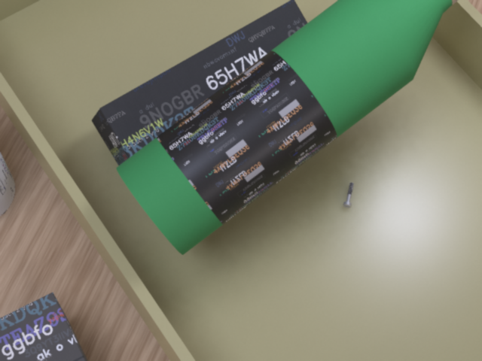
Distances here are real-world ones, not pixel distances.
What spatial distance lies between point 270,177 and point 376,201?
157 mm

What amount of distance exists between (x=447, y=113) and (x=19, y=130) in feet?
1.322

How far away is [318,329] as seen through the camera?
774 millimetres

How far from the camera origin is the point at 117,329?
0.776m

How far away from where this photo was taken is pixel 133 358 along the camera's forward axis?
76.5cm

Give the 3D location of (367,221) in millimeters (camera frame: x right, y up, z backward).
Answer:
(113, -37, -818)

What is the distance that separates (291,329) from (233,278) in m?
0.067

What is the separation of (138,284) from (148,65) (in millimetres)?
261

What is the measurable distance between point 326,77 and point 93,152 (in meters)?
0.260

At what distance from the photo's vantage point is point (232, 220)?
2.681 ft

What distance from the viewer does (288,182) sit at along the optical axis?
0.834 meters

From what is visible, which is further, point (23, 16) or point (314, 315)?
point (23, 16)

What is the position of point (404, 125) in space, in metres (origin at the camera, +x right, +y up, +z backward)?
(0.154, 0.052, -0.861)

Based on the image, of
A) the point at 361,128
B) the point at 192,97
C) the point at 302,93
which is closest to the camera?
the point at 302,93

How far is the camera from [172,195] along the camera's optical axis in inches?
27.01

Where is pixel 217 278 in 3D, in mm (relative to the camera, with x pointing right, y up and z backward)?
(-21, -86, -793)

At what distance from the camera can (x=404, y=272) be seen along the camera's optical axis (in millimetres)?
797

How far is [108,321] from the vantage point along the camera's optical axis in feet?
2.555

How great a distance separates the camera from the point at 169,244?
2.647ft

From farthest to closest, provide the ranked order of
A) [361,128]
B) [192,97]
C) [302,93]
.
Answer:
[361,128]
[192,97]
[302,93]

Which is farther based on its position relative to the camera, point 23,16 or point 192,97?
point 23,16

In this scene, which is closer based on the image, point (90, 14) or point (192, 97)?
point (192, 97)

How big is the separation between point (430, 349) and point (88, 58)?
0.424 meters
